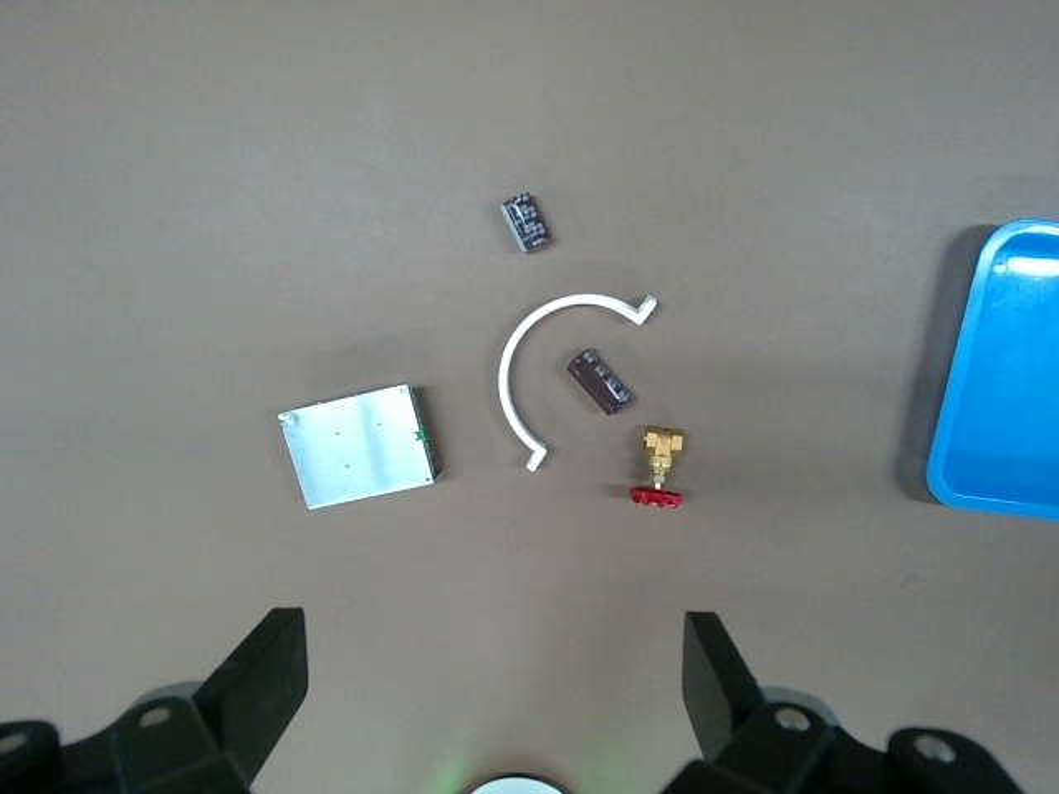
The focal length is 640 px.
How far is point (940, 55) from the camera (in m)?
0.55
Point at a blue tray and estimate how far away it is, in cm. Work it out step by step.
Position in the image: (995, 455)
Opposite edges: (992, 234), (992, 511)
Span in the image = 511 − 234 = 277 px
Real span ≈ 25.4 cm
Depth = focal length × real span ÷ span in the image = 640 × 25.4 ÷ 277 = 58.7 cm
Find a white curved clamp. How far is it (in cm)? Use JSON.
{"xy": [604, 301], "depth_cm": 59.0}
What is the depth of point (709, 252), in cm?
59.3
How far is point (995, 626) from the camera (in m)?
0.65
